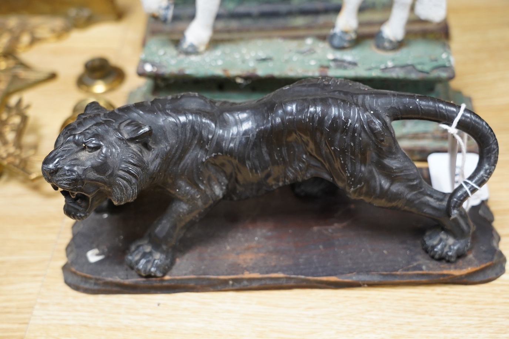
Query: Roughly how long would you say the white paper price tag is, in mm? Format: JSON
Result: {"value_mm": 60}
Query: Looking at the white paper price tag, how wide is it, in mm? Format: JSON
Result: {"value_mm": 39}
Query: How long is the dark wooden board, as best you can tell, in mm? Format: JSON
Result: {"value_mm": 342}
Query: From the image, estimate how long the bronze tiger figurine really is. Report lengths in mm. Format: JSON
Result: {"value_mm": 334}
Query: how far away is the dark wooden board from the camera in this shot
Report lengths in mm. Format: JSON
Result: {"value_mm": 636}
